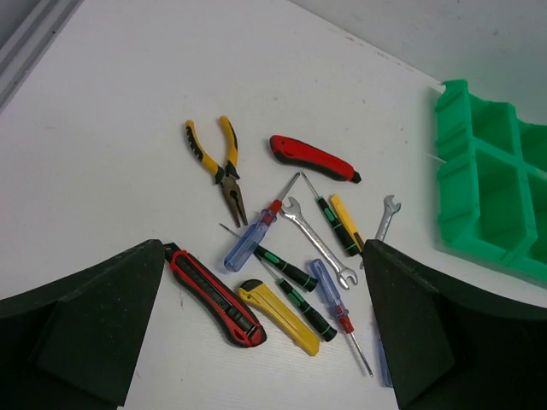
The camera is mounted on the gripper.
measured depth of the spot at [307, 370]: 404 millimeters
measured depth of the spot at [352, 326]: 431 millimeters
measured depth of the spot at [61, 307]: 78 millimeters
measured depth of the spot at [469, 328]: 70 millimeters
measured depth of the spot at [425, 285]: 90 millimeters
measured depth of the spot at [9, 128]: 375 millimeters
